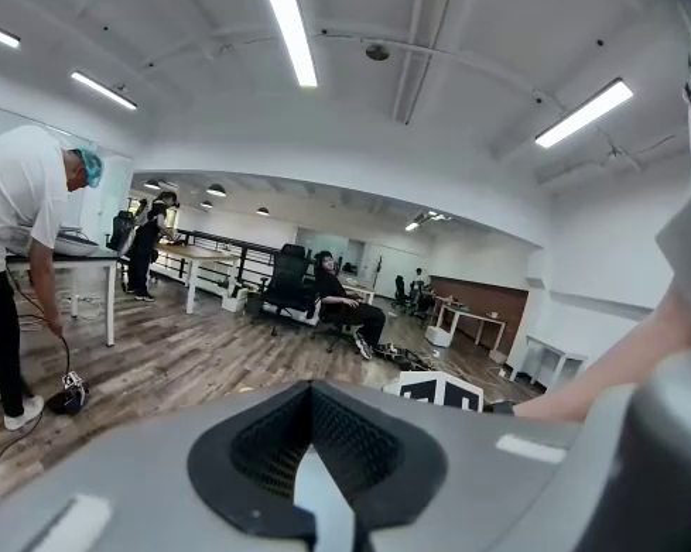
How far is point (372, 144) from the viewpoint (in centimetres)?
296.3

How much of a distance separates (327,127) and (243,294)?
288.9 cm

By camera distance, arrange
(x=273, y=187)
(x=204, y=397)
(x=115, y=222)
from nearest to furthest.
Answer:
1. (x=204, y=397)
2. (x=115, y=222)
3. (x=273, y=187)

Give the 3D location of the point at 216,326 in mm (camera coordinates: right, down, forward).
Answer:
(-1503, 613, 2192)

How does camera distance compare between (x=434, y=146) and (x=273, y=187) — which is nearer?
(x=434, y=146)

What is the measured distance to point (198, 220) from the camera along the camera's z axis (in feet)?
16.739

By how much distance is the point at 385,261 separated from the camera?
541.4cm

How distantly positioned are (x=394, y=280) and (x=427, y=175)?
2.932 metres

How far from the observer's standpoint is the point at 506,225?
10.008ft

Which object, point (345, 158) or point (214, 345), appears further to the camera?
point (345, 158)

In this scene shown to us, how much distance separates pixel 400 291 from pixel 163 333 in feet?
16.512

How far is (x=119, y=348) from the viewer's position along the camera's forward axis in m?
1.116

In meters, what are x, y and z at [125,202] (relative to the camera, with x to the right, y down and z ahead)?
(-4.913, -1.730, 3.151)

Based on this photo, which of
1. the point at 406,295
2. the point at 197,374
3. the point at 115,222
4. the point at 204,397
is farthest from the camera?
the point at 406,295

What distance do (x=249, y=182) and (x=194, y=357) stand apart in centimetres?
479.1

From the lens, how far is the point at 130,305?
181.5 centimetres

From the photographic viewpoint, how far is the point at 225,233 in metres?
5.197

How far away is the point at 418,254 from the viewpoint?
17.696 feet

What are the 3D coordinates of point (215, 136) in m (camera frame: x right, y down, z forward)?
(-2.215, -2.531, 2.936)

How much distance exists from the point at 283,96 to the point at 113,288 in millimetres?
3659

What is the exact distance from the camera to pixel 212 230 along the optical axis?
16.995ft

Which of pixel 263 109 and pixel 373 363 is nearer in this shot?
pixel 373 363

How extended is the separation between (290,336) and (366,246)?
3386 mm
